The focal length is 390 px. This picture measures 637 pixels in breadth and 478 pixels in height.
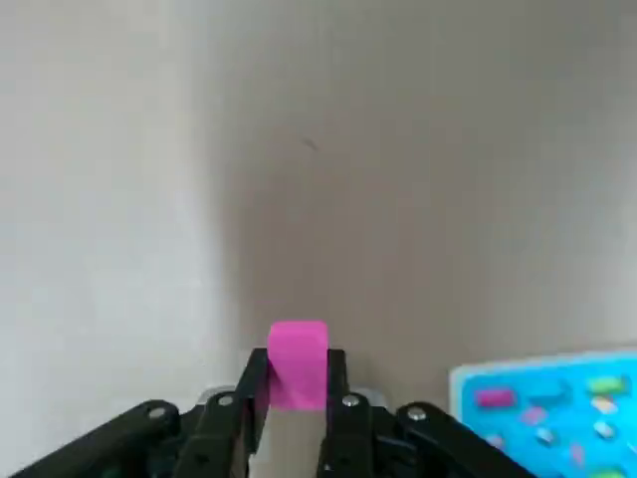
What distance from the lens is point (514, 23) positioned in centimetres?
20.3

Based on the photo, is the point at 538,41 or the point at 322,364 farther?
the point at 538,41

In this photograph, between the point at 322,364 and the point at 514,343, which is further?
the point at 514,343

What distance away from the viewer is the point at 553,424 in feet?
0.800

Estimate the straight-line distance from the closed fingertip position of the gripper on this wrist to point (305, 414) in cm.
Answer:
11.1

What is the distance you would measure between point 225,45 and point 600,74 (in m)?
0.203

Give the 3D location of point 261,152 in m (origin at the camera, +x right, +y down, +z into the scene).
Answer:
(-0.033, -0.051, 0.217)

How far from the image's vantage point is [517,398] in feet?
0.789

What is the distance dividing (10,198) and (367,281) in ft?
0.704

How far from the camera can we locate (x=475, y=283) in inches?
9.11

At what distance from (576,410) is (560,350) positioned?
0.041 metres

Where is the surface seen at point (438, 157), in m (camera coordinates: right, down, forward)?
(0.067, -0.049, 0.217)

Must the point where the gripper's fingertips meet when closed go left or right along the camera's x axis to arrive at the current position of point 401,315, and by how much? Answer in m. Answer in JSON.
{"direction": "right", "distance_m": 0.058}

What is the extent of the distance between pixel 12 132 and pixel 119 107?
6.4 cm

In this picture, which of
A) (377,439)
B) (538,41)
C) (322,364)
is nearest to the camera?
(377,439)

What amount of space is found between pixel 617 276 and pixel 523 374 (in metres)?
0.082

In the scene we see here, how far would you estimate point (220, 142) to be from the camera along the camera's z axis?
216 millimetres

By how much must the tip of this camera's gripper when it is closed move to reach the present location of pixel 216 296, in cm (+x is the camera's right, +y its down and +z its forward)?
(-5.5, -1.9, 7.8)

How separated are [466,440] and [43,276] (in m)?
0.249

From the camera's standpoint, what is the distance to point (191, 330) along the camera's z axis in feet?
0.782

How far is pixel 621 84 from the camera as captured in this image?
0.209 m

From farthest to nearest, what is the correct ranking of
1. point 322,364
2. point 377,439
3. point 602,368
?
point 602,368, point 322,364, point 377,439

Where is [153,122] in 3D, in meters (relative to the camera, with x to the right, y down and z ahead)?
(-0.093, -0.068, 0.214)

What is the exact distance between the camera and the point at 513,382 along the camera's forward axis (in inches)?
9.41

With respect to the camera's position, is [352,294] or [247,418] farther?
[352,294]

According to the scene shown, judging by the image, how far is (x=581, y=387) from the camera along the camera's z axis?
0.240m

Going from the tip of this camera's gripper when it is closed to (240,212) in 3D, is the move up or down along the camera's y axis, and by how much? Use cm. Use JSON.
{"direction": "up", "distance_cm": 6.9}
